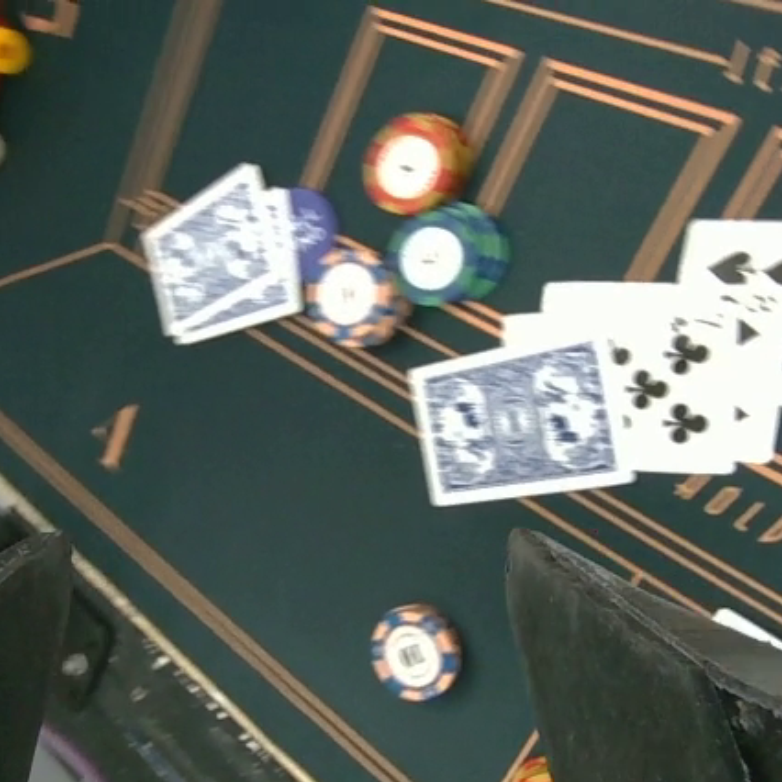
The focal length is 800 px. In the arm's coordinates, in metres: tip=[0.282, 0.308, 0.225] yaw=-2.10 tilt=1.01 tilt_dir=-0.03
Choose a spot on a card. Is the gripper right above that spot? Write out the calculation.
Card: pixel (516, 417)
Spot straight below the gripper: (603, 527)
Error right in the picture ≈ -0.034 m
Error up in the picture ≈ 0.045 m
Picture right, in the arm's axes = (cos(yaw), sin(yaw)) = (cos(-2.10), sin(-2.10)) = (-0.505, -0.863)
Picture up, in the arm's axes = (-sin(yaw), cos(yaw)) = (0.863, -0.505)
Move = error right × picture right + error up × picture up = -0.034 × (-0.505, -0.863) + 0.045 × (0.863, -0.505) = (0.056, 0.007) m
New position = tip + move = (0.282, 0.308) + (0.056, 0.007) = (0.338, 0.315) m
Length of the move = √(0.056² + 0.007²) = 0.056 m
Lined up (within 0.02 m)? 0.056 ≥ 0.02, so no
